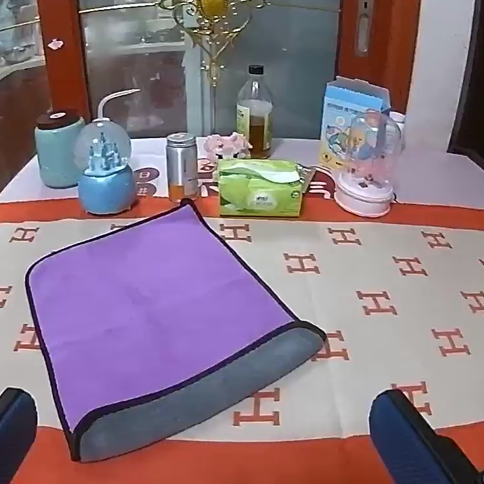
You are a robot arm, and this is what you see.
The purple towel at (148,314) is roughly eleven inches across.
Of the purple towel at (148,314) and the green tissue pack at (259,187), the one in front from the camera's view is the purple towel.
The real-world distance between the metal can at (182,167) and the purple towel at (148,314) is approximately eleven inches.
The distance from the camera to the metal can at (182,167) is twenty-six inches.
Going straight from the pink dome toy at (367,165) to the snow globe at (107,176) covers seventeen inches.
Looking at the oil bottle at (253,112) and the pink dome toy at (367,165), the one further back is the oil bottle.
